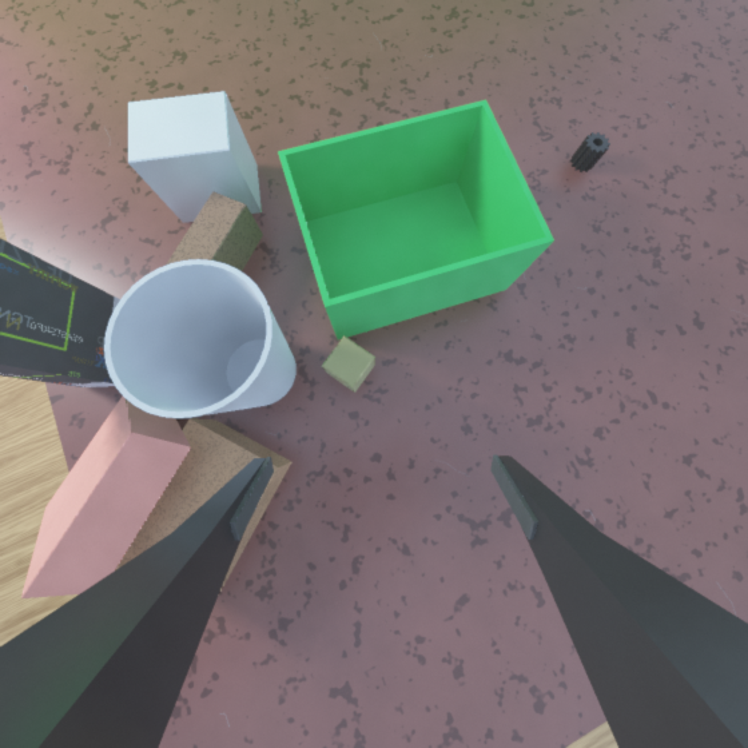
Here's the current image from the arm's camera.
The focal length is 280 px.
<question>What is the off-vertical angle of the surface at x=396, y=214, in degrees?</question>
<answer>90°</answer>
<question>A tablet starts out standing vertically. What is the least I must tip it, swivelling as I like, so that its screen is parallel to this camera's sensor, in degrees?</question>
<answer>79°</answer>
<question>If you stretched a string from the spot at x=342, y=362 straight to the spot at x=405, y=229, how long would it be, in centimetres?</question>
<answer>14.8 centimetres</answer>
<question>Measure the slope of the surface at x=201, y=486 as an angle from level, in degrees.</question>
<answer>0°</answer>
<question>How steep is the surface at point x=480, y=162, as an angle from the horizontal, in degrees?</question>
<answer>90°</answer>
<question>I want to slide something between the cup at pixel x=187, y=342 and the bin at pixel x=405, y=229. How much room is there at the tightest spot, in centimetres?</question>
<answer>3.1 centimetres</answer>
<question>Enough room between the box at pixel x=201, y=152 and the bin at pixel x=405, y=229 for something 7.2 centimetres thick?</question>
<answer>nope</answer>
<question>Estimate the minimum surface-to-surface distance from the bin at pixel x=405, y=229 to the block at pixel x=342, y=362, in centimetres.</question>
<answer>0.8 centimetres</answer>
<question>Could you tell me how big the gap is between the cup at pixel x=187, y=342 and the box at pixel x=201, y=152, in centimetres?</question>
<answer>11.5 centimetres</answer>
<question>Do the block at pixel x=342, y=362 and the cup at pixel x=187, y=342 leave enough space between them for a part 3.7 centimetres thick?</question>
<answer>nope</answer>
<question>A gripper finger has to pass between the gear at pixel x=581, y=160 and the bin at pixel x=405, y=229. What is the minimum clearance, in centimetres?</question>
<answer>11.5 centimetres</answer>
